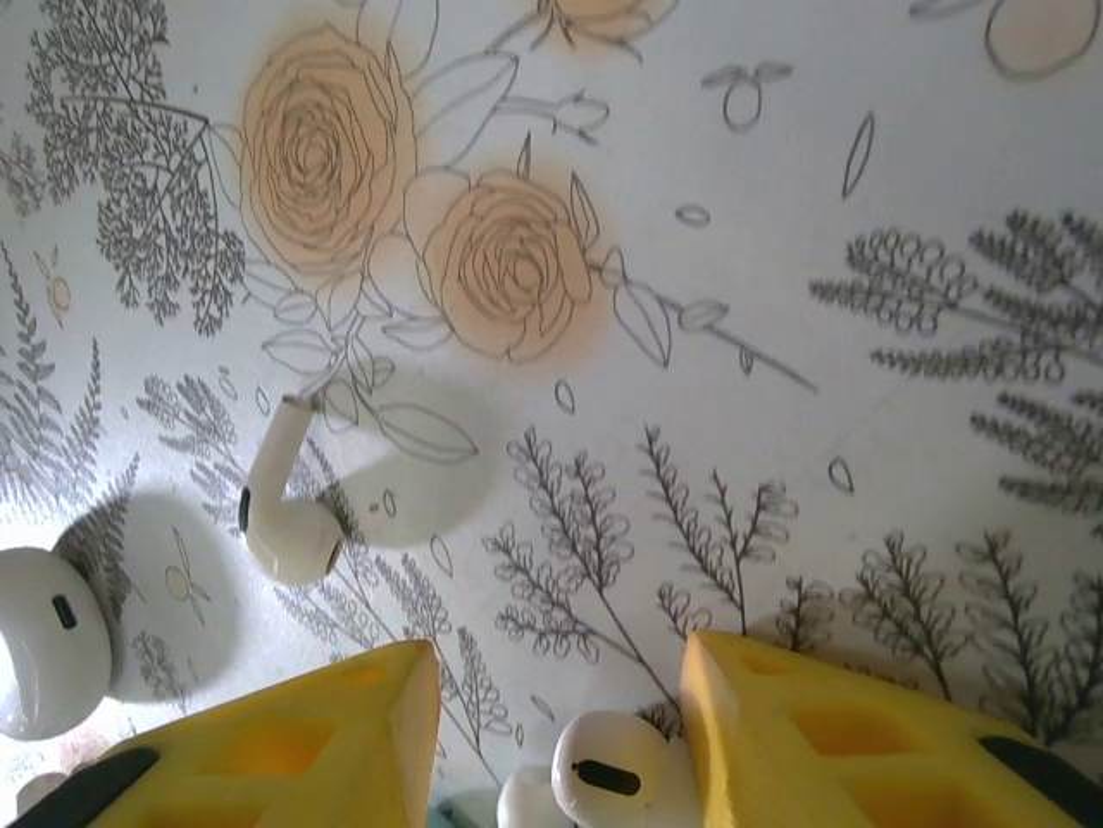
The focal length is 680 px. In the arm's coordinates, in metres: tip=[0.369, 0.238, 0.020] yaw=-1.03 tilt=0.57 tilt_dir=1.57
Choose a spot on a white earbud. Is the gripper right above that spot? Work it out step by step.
White earbud: at (614, 770)
Where the gripper would land: (592, 642)
Gap right in the picture ≈ 0.006 m
Gap up in the picture ≈ -0.015 m
Picture right, in the arm's axes = (cos(yaw), sin(yaw)) = (cos(-1.03), sin(-1.03)) = (0.515, -0.857)
Picture up, in the arm's axes = (-sin(yaw), cos(yaw)) = (0.857, 0.515)
Move = gap right × picture right + gap up × picture up = 0.006 × (0.515, -0.857) + (-0.015) × (0.857, 0.515) = (-0.010, -0.013) m
Target = tip + move = (0.369, 0.238) + (-0.010, -0.013) = (0.359, 0.225) m
Distance to move = √((-0.010)² + (-0.013)²) = 0.016 m
Lined up (within 0.02 m)? 0.016 < 0.02, so yes
